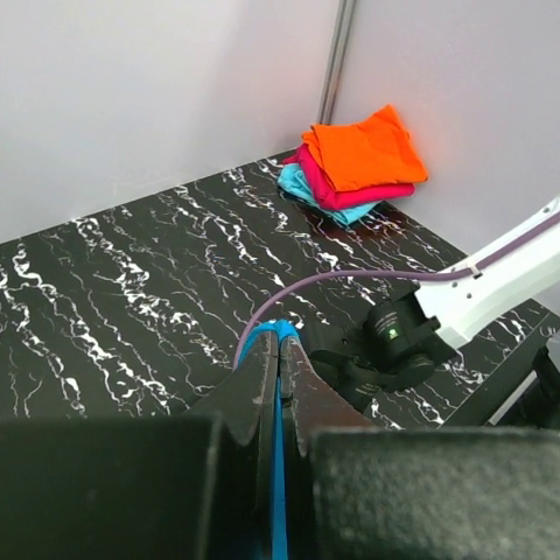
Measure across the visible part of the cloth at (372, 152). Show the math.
Real size ≈ 21.2 cm
Endpoints: (320, 166), (410, 142)
Size in the image = √((410 - 320)² + (166 - 142)²) = 93 px
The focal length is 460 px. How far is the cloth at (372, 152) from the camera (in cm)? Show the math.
Distance = focal length × real size / size in the image = 460 × 21.2 / 93 = 104.9 cm
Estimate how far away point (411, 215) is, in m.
1.028
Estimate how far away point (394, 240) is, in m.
0.951
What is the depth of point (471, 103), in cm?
87.5
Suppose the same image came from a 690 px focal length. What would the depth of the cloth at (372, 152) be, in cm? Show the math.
Distance = focal length × real size / size in the image = 690 × 21.2 / 93 = 157.3 cm
